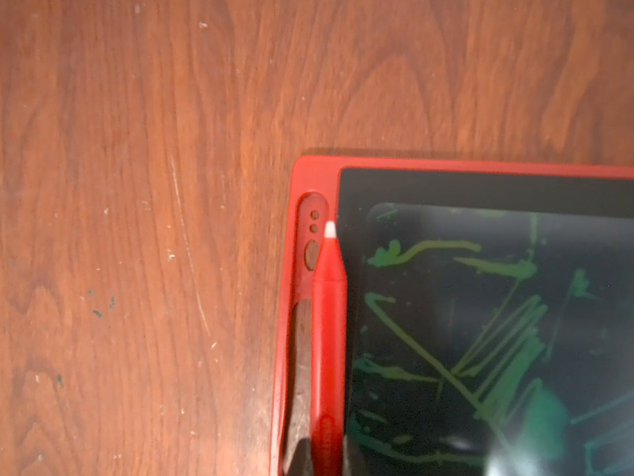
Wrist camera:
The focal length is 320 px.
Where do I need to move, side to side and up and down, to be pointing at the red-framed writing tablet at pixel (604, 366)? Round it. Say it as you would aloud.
seven centimetres right, three centimetres up

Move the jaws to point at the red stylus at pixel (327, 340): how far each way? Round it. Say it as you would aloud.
zero centimetres left, four centimetres up

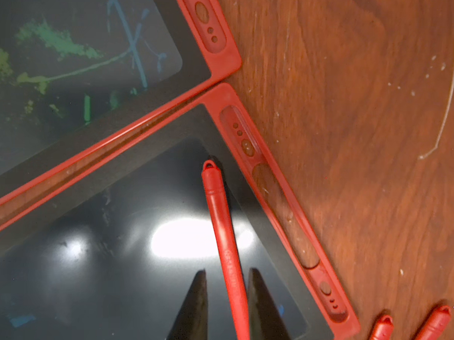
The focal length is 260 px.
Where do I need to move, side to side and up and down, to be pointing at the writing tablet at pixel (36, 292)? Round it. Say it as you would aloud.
eleven centimetres left, four centimetres down

